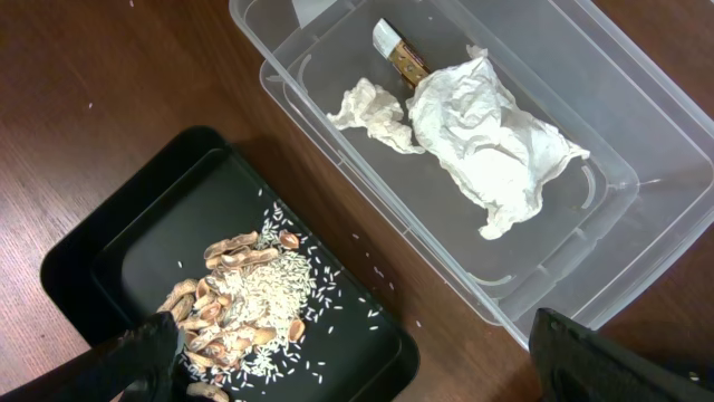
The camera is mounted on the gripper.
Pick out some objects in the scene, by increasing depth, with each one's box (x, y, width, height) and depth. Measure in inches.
crumpled white tissue: [407, 47, 183, 193], 11.3 in
crumpled white tissue: [327, 78, 98, 76], 12.2 in
clear plastic container: [230, 0, 484, 347], 12.3 in
black tray: [41, 127, 377, 275], 12.8 in

